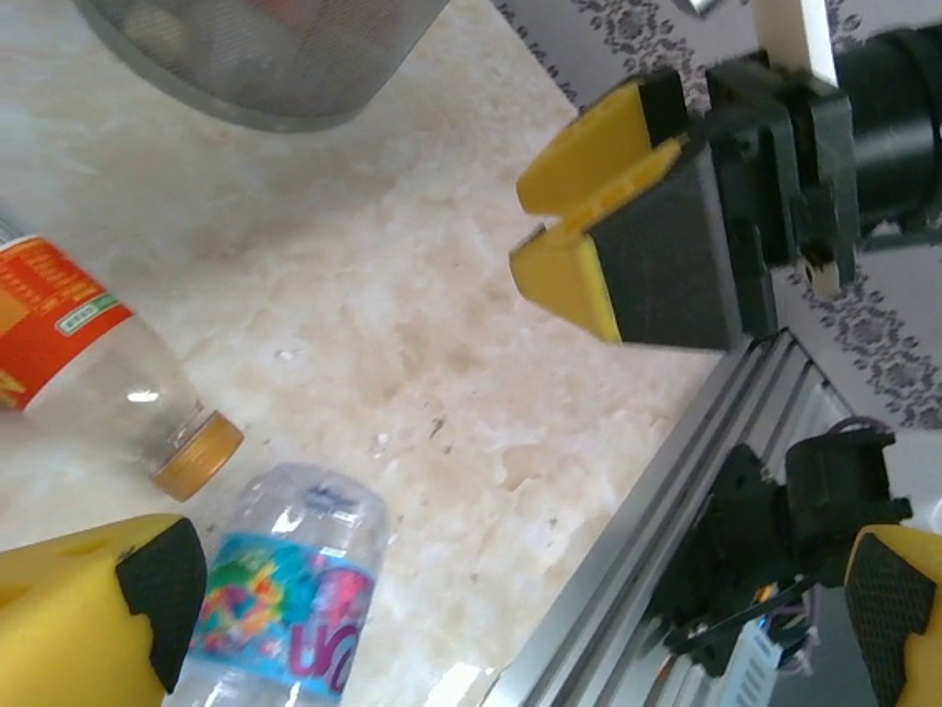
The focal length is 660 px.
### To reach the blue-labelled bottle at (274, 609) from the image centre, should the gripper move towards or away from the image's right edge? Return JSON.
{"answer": "away from"}

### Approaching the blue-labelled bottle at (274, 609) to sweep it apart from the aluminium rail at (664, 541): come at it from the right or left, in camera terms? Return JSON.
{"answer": "right"}

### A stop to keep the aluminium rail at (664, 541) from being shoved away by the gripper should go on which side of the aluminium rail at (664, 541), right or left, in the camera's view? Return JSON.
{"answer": "right"}

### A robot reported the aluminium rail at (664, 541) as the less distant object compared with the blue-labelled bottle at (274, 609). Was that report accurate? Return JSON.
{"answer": "no"}

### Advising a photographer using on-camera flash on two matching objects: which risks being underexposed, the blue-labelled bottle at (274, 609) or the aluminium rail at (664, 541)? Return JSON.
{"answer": "the aluminium rail"}

